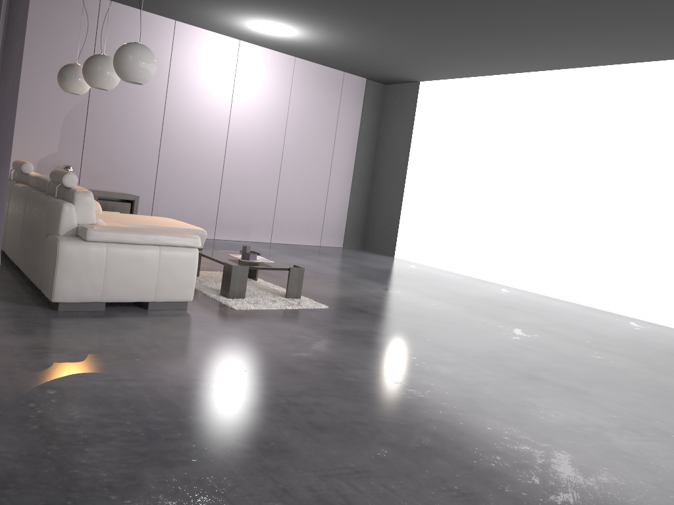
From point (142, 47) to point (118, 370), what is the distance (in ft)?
8.11

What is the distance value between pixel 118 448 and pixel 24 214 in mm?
3007

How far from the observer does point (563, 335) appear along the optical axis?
512cm

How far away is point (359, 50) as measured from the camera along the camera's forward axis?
8293mm

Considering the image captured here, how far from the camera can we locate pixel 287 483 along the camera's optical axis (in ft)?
6.31

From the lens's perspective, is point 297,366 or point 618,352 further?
point 618,352

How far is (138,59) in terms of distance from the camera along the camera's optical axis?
4148mm

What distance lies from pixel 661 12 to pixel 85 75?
16.8 ft

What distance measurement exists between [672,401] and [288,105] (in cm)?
707

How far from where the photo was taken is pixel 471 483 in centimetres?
210

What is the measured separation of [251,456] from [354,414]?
0.65 metres

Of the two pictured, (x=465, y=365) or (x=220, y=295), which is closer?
(x=465, y=365)

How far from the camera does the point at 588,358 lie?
436 cm

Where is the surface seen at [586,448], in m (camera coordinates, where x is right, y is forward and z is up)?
(1.11, 2.60, -1.00)

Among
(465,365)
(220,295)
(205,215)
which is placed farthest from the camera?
(205,215)

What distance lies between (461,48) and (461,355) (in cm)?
477

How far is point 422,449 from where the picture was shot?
2.34 metres

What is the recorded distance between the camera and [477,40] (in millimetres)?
6976

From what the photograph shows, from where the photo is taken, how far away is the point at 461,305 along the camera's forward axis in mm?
5968

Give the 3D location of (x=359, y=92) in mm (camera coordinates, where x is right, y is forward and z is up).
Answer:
(395, 10136, 2286)

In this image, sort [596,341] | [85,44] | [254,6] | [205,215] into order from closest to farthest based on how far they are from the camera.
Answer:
[596,341] → [254,6] → [85,44] → [205,215]

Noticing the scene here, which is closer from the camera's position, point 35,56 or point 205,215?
point 35,56

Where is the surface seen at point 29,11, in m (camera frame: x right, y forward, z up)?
(-3.67, 6.96, 2.54)
